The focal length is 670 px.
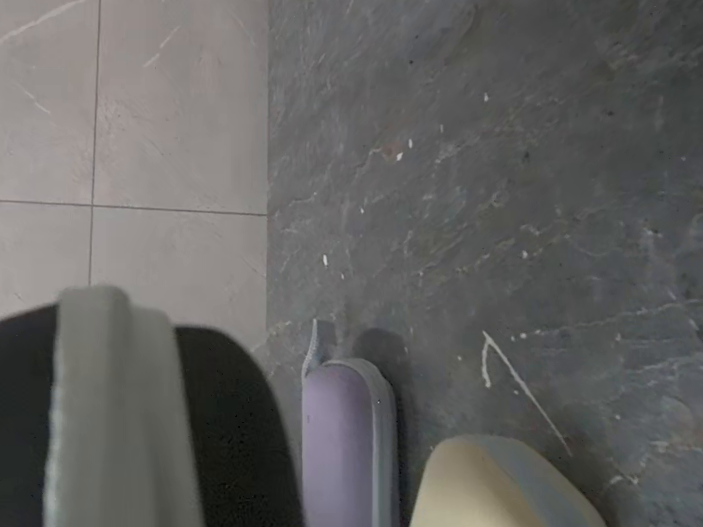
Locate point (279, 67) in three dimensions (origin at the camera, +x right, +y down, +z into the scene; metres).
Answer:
(-0.076, -0.185, 0.677)

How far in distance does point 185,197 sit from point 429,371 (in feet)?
1.32

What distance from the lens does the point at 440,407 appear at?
40.9 centimetres

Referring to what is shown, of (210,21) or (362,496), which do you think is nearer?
(362,496)

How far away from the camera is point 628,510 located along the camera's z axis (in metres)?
0.30

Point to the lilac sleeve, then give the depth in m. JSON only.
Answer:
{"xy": [341, 474], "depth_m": 0.431}

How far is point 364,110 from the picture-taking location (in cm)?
49.8

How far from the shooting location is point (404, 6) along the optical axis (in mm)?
448

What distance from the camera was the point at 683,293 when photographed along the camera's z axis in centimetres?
27.6

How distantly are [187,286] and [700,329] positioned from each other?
0.54 m

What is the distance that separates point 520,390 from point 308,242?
281mm

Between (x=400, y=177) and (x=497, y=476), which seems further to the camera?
(x=400, y=177)

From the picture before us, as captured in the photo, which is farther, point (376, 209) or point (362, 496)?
point (376, 209)

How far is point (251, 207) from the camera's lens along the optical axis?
0.76 m

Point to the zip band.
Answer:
(95,498)

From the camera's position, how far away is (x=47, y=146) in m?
0.67

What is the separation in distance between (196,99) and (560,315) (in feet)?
1.71

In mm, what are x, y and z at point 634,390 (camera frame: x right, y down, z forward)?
(98, 43, 294)

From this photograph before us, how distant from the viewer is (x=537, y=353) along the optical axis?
34.0 centimetres
